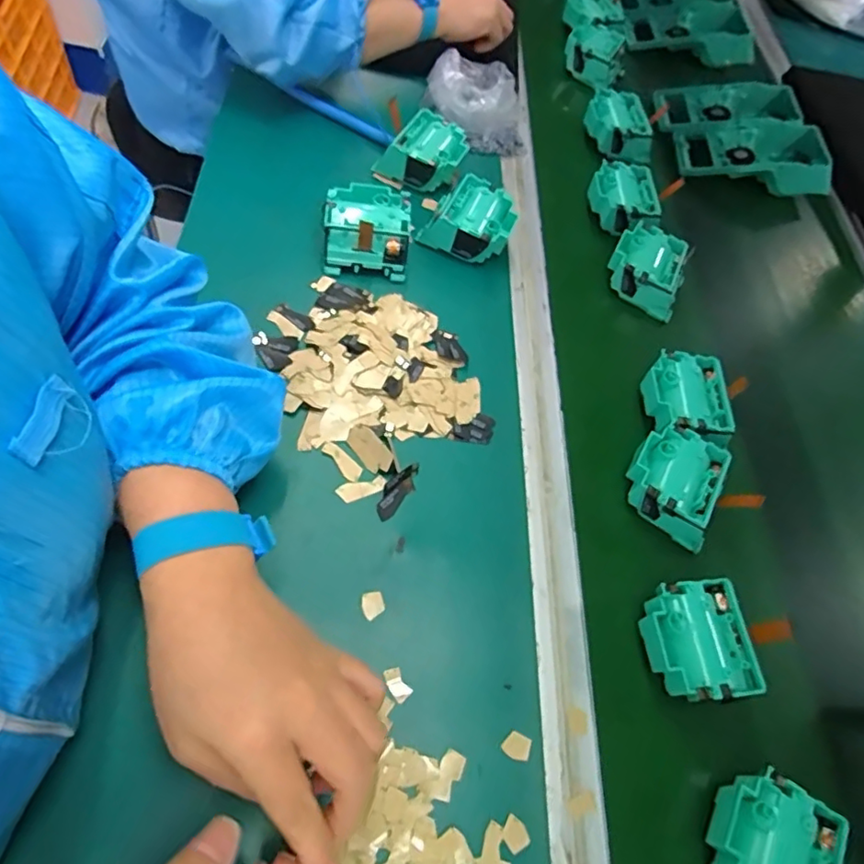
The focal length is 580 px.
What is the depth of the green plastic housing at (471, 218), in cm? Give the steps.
Edges: (437, 205), (508, 240)
Actual size ≈ 7.5 cm
Size in pixels = √((508 - 437)² + (240 - 205)²) = 79 px
Depth = focal length · actual size / size in pixels = 580 · 7.5 / 79 = 55.1 cm
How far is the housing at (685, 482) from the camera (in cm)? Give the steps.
Edges: (696, 432), (655, 527)
Actual size ≈ 8.1 cm
Size in pixels = √((696 - 655)² + (527 - 432)²) = 103 px
Depth = focal length · actual size / size in pixels = 580 · 8.1 / 103 = 45.6 cm
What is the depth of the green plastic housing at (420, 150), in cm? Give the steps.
Edges: (449, 121), (399, 188)
Actual size ≈ 8.4 cm
Size in pixels = √((449 - 399)² + (188 - 121)²) = 84 px
Depth = focal length · actual size / size in pixels = 580 · 8.4 / 84 = 58.0 cm
